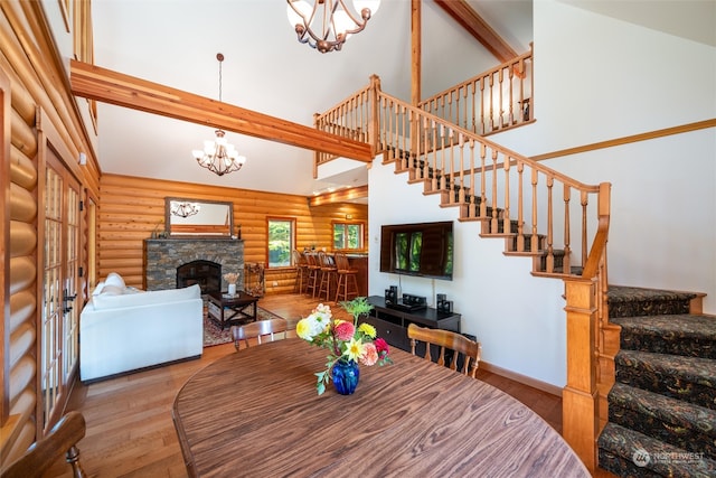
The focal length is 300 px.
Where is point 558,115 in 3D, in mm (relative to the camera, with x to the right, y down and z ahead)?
(2462, -1509, 3664)

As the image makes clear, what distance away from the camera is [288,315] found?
5.36 m

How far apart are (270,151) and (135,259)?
3.49 m

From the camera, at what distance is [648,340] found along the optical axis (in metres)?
2.16

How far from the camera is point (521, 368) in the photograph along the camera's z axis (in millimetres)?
2820

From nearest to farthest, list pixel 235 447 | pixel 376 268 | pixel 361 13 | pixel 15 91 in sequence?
pixel 235 447 → pixel 15 91 → pixel 361 13 → pixel 376 268

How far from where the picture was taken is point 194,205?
668 centimetres

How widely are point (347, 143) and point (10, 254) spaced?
3469 mm

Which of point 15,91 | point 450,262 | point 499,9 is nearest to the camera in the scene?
point 15,91

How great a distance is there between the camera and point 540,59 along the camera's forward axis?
382 centimetres

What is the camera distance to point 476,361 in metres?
1.53

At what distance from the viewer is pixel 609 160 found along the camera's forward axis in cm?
330

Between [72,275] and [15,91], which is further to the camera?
[72,275]

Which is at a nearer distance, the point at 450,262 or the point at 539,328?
the point at 539,328

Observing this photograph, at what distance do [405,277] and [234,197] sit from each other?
5.01 m

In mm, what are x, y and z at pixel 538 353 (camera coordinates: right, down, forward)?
(1638, 1034, 2709)

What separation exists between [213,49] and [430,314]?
4.82 m

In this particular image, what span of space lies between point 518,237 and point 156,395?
358 cm

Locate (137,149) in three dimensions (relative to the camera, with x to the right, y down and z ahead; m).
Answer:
(-4.05, -1.64, 5.48)

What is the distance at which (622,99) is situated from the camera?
3.21 meters

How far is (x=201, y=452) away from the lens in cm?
87

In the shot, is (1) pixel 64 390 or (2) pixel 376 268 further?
(2) pixel 376 268

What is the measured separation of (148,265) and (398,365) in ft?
20.8
